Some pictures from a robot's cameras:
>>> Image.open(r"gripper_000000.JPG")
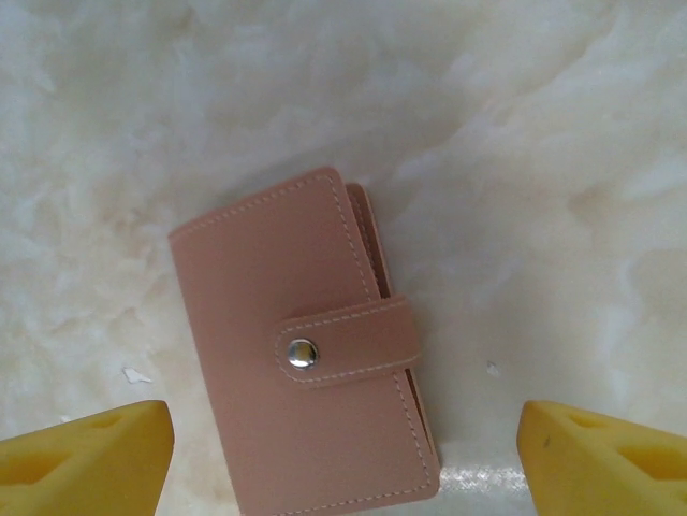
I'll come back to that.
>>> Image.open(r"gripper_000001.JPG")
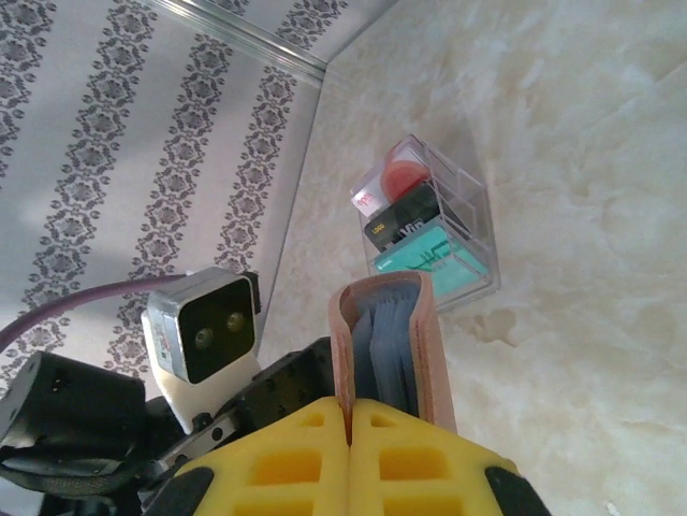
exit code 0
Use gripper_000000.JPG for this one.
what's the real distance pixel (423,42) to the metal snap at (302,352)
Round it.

11 centimetres

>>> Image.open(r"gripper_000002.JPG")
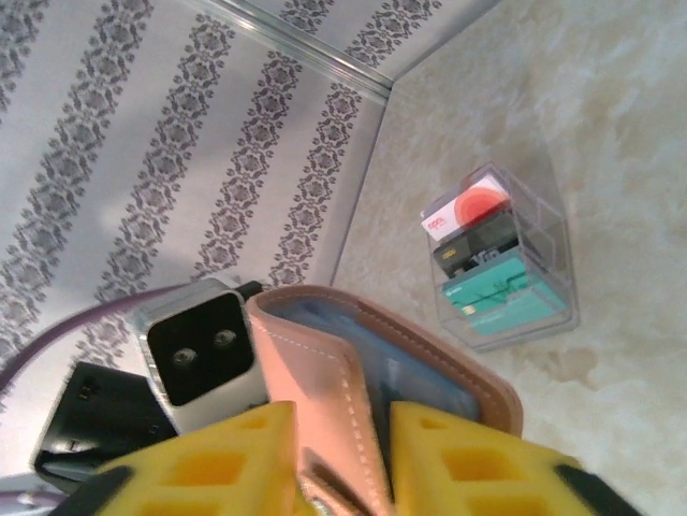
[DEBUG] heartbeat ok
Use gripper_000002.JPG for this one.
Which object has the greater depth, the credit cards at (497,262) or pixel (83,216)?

pixel (83,216)

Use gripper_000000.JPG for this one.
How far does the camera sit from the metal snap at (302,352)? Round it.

13 centimetres

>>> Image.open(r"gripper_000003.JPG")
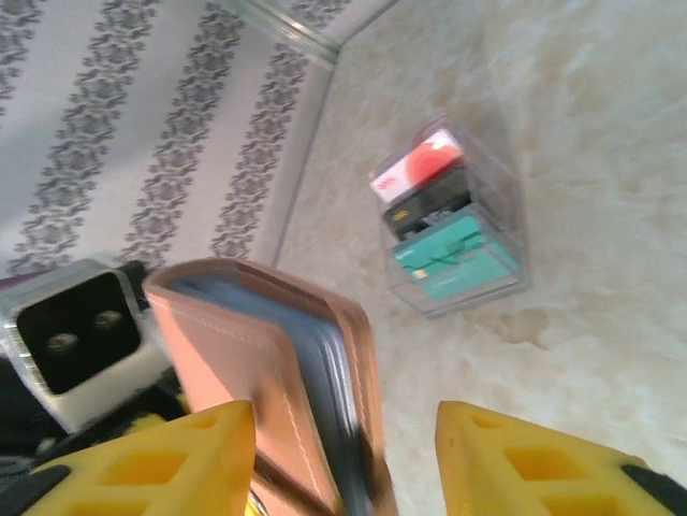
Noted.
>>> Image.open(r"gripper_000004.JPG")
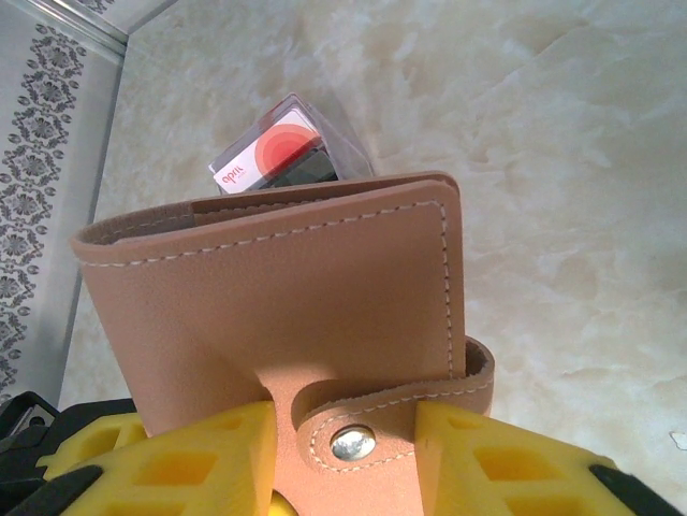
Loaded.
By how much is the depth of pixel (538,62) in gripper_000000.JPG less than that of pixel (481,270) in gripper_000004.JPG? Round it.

14 centimetres

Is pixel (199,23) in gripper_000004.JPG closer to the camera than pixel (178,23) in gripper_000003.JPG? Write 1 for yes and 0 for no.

1

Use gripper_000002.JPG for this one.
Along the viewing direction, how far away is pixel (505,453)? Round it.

7 centimetres

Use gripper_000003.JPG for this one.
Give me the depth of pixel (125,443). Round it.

7 centimetres

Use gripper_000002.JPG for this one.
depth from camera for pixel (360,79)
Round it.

83 centimetres

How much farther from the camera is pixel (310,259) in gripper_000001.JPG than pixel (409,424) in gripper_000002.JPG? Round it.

57 centimetres

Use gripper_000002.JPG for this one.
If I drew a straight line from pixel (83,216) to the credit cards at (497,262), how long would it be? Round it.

66 centimetres

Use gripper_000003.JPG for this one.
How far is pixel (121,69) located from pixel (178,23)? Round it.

13 centimetres

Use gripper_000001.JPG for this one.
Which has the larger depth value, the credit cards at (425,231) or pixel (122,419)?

the credit cards at (425,231)

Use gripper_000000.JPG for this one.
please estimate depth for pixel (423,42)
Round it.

14 centimetres

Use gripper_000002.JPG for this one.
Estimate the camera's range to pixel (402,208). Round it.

62 centimetres

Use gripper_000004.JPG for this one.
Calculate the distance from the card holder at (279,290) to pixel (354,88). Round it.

32 centimetres

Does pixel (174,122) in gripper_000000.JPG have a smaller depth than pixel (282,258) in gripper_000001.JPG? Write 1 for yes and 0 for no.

1

